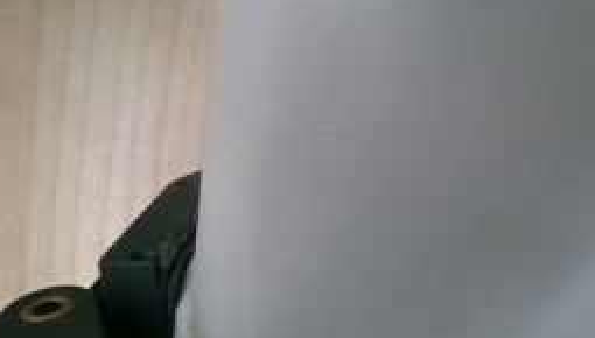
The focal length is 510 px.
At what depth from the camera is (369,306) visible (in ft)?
0.207

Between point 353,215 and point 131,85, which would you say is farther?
point 131,85

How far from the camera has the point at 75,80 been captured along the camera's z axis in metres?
0.145

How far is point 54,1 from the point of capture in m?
0.147

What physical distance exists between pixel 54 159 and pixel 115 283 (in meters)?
0.084

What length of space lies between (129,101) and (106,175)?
0.071 ft

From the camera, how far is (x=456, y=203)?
6.4cm

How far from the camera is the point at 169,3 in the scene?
14.8 cm

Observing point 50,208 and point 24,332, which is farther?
point 50,208

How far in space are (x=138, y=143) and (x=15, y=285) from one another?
50 mm

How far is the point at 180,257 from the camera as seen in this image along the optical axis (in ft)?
0.253

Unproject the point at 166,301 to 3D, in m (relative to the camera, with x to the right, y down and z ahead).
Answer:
(-0.019, 0.019, 0.074)

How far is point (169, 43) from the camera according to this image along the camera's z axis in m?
0.147

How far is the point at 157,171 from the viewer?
0.144 meters

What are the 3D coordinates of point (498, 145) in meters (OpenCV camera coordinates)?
(0.026, -0.003, 0.064)

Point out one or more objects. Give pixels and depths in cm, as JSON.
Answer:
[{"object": "cup wall", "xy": [502, 196], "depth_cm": 6.3}]

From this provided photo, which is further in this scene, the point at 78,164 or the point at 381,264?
the point at 78,164
